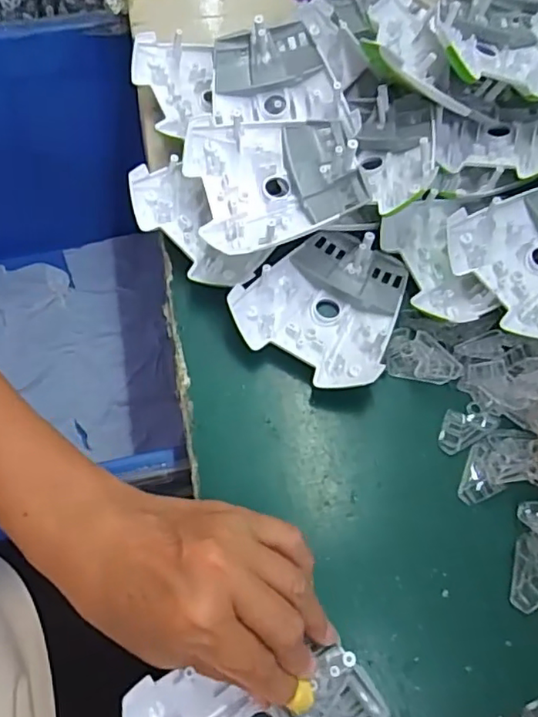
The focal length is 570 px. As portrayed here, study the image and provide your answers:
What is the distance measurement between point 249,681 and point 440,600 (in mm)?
121

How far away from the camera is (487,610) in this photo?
1.023 feet

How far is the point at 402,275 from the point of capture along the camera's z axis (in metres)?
0.388

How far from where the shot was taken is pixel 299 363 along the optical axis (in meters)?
0.360

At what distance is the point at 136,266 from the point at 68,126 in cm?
22.1

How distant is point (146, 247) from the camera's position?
2.790 feet

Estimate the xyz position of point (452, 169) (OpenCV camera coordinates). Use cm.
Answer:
(12.9, -13.2, 40.4)

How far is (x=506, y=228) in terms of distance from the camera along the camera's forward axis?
0.379 m

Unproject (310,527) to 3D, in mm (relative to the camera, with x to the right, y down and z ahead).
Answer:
(24, 97, 330)

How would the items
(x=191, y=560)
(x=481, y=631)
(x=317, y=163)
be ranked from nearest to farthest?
(x=191, y=560) < (x=481, y=631) < (x=317, y=163)

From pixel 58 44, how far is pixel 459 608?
61.3 cm

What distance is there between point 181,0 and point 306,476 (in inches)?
17.25

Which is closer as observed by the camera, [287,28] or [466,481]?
[466,481]

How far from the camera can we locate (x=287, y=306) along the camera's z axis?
0.378m

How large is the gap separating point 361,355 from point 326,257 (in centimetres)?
8.0

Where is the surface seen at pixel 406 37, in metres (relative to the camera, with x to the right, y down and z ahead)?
(0.102, -0.238, 0.426)

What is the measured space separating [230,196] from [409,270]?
12.9 cm

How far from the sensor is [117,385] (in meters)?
0.780

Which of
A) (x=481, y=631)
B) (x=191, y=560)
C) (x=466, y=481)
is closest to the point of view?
(x=191, y=560)

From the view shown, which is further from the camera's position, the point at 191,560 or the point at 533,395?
the point at 533,395

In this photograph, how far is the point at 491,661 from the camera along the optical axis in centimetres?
30.2

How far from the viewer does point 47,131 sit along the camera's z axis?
0.680m

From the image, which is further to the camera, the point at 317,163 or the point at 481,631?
the point at 317,163
